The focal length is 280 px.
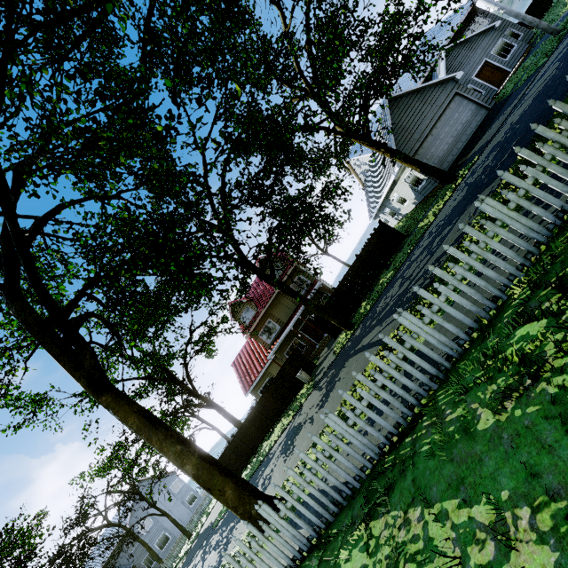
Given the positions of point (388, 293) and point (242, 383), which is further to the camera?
point (242, 383)

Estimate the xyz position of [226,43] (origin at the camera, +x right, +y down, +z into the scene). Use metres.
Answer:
(-1.29, -5.44, 6.41)

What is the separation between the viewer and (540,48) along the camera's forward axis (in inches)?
692

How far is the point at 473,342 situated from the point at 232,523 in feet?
47.5

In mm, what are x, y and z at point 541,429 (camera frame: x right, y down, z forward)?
(2073, 1174, 2283)

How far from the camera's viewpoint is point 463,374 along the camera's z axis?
3.83 m

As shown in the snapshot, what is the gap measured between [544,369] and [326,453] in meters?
3.28

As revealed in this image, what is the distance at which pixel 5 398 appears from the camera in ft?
39.3

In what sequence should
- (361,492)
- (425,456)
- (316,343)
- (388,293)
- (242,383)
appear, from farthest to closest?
(242,383) > (316,343) > (388,293) > (361,492) > (425,456)

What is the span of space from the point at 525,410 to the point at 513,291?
209 cm

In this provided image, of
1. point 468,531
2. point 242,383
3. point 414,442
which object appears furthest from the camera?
point 242,383

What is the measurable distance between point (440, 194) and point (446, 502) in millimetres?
18048

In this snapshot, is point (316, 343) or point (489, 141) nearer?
point (489, 141)

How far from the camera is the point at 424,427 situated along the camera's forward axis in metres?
3.87

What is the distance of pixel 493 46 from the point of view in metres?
22.5

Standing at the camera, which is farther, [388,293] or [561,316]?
[388,293]

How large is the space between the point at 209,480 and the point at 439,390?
6853 millimetres

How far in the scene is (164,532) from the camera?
3678 centimetres

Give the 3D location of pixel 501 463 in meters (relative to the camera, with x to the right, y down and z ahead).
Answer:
(1.86, 1.53, 2.42)

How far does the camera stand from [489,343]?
11.7ft

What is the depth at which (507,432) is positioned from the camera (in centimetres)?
257

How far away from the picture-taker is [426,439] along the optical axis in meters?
3.64

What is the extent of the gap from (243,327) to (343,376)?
15.4m
